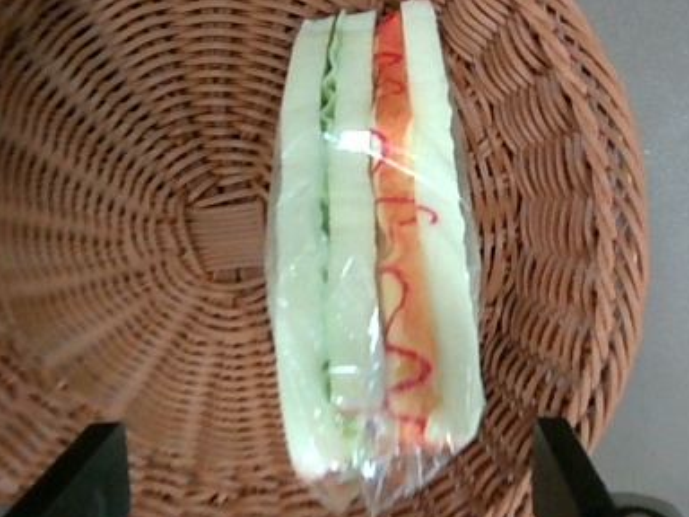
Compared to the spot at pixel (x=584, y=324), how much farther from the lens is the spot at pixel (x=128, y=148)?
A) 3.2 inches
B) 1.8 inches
B
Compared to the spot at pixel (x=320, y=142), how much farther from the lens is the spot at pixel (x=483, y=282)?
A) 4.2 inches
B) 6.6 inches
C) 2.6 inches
C
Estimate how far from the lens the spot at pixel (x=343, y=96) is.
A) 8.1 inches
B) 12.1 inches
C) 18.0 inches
A
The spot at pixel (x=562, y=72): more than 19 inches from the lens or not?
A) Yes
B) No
B
